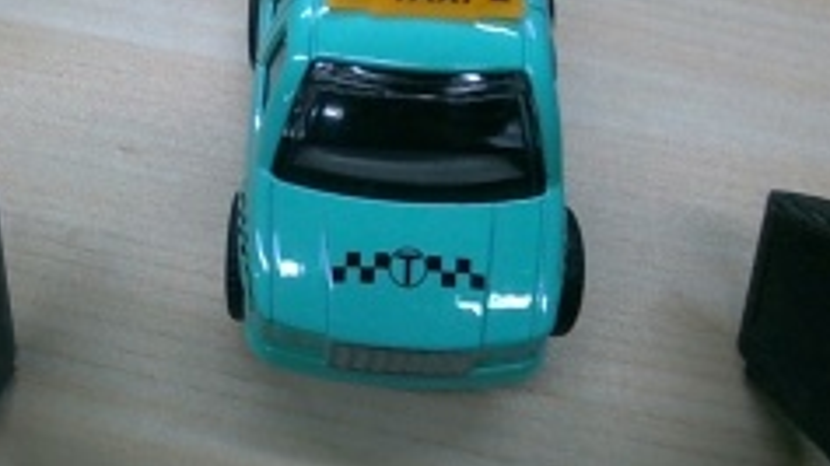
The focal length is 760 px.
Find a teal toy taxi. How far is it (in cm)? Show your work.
Location: (404, 236)
Edges: (251, 123), (558, 152)
Size in the image = sqrt((558 - 251)^2 + (152 - 123)^2) = 308 px
Physical size ≈ 2.9 cm
Depth = focal length * physical size / size in the image = 760 * 2.9 / 308 = 7.2 cm
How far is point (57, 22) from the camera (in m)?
0.12
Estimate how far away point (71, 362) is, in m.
0.10
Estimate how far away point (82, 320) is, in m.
0.10
